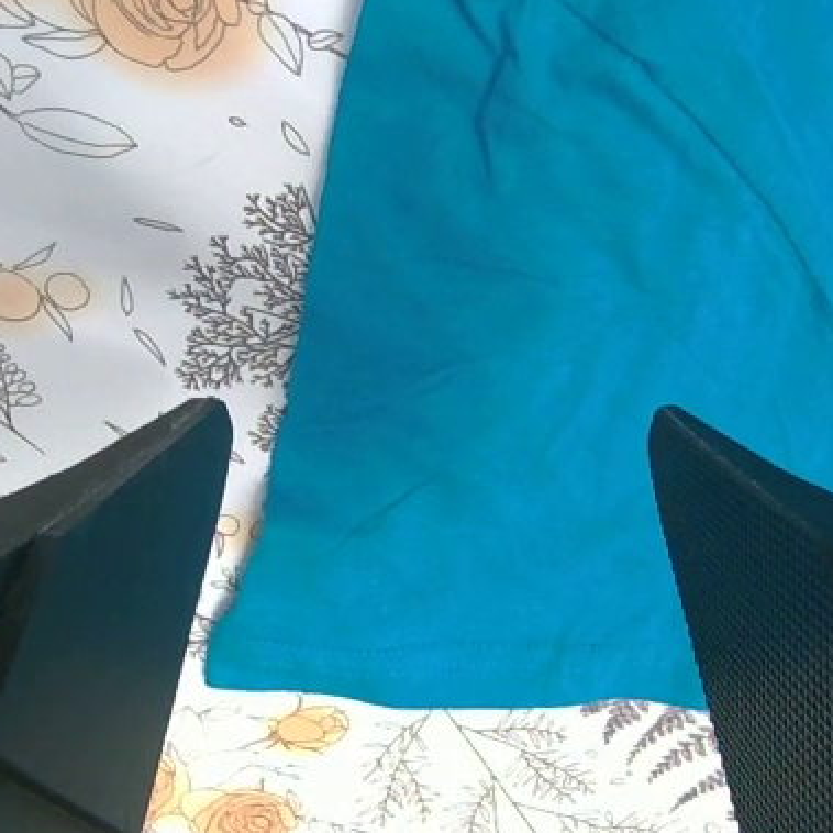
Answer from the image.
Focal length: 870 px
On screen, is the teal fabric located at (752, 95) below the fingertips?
no
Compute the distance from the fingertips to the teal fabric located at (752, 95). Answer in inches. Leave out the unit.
3.7
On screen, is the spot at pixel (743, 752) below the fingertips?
yes
